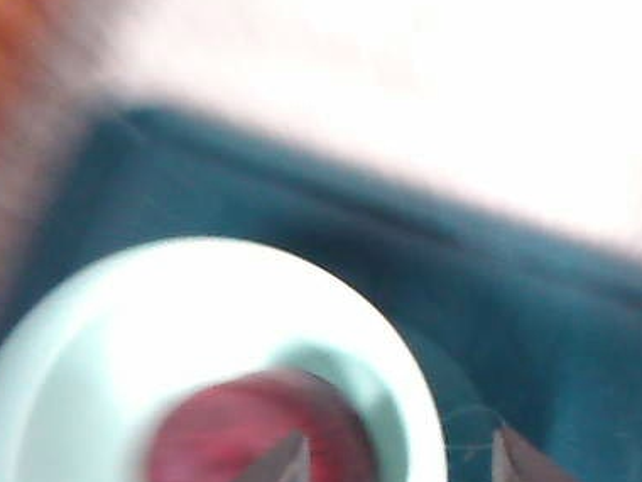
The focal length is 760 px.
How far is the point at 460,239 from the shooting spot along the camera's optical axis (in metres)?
0.236

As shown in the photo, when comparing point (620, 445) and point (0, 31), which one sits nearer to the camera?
point (620, 445)

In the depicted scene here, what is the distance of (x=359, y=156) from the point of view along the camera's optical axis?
0.835 feet

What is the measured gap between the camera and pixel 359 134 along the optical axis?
0.257 metres

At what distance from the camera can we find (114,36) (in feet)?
0.966

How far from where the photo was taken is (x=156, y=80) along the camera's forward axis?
0.285 metres

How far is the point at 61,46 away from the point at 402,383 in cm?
19.8

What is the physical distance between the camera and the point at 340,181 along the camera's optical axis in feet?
0.819

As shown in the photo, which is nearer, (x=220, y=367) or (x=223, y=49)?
(x=220, y=367)

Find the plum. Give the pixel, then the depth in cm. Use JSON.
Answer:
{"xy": [225, 432], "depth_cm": 19.1}

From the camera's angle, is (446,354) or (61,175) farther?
(61,175)

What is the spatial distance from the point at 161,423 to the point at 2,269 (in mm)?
117

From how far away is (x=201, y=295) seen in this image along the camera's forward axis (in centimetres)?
22.5

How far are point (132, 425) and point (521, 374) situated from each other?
0.119m

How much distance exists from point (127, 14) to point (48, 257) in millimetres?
94

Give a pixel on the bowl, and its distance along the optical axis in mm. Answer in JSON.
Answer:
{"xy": [63, 460], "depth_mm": 224}

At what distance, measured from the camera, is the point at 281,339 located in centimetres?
22.9

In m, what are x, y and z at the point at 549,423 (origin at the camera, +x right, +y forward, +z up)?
(0.067, 0.215, -0.053)

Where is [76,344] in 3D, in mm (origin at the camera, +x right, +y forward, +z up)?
(-68, 220, -29)
